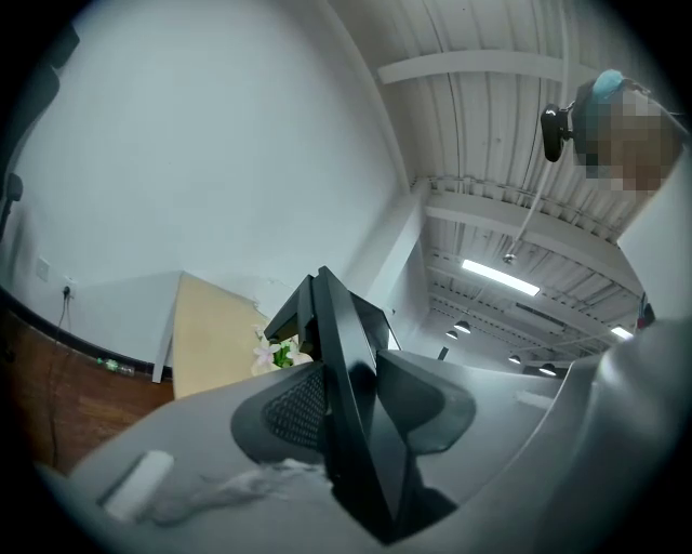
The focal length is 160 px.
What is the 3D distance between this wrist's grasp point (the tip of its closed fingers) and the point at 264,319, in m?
0.87

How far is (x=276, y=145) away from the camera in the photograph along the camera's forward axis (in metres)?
0.73

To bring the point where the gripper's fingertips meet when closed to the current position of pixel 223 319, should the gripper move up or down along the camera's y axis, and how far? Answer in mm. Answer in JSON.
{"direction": "down", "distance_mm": 133}

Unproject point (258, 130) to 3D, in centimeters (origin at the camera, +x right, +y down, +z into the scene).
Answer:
(-46.5, -74.8, 63.0)

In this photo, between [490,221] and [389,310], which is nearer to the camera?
[490,221]

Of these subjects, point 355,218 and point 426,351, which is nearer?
point 355,218

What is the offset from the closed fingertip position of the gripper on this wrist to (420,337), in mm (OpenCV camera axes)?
(2491, 2169, 5058)

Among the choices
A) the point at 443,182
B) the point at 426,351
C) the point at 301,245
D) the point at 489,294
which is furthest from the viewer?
the point at 426,351

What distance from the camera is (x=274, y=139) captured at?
0.71 m

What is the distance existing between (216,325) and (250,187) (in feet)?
2.27

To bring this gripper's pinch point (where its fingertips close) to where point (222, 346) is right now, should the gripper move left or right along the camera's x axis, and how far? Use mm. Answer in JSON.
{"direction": "left", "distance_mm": 394}

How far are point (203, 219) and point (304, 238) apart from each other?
2.082 ft

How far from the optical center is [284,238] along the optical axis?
101.0 centimetres

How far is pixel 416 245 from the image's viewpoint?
2691 millimetres

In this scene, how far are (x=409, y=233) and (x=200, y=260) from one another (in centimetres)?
192.3

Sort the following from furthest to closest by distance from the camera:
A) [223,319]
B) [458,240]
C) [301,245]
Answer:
[458,240] > [301,245] > [223,319]

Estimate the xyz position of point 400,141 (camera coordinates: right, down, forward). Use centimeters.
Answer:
(52.8, -131.7, 133.0)

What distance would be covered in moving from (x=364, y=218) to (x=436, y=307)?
4.94 m

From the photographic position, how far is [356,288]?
5.317ft

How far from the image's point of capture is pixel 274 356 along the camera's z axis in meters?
0.38

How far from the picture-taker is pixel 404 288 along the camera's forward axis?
117.92 inches

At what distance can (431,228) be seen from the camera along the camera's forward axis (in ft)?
8.92

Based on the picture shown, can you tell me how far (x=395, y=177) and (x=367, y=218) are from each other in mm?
646

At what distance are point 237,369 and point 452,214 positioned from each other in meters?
2.34

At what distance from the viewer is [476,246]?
92.66 inches

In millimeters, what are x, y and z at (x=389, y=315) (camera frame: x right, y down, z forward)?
(603, 611, 2263)

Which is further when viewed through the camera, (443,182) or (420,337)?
(420,337)
